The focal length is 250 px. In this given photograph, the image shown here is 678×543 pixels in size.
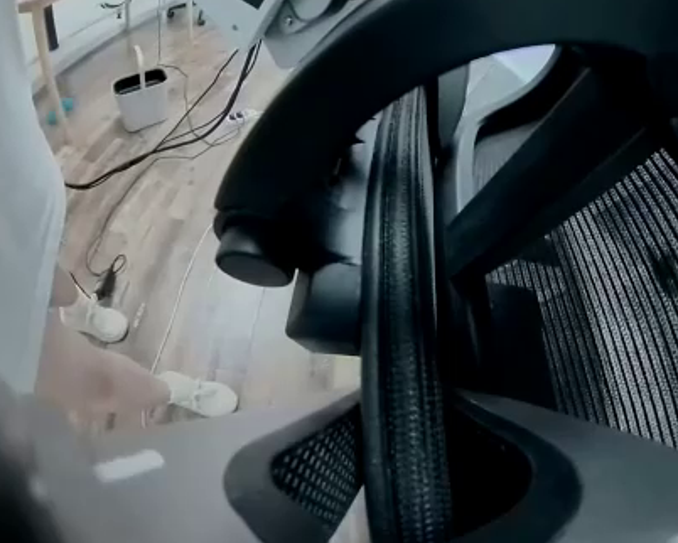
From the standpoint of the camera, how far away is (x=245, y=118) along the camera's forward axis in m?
1.276

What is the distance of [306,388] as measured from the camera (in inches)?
34.09

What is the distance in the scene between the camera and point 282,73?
5.149ft

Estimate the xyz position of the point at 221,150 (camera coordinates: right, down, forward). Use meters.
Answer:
(-0.584, -0.562, 1.168)

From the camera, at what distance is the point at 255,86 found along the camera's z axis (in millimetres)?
1436

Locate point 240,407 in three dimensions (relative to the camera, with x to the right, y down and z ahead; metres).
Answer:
(-0.336, 0.432, 0.791)

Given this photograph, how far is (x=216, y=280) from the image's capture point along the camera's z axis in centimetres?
93.8

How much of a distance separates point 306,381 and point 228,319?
0.342 metres

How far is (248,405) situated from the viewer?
2.622 feet

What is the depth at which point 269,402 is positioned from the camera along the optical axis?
0.818m

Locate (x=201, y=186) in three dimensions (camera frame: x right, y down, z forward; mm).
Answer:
(-606, -355, 1068)

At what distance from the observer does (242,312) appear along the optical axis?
920 mm

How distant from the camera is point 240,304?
36.68 inches
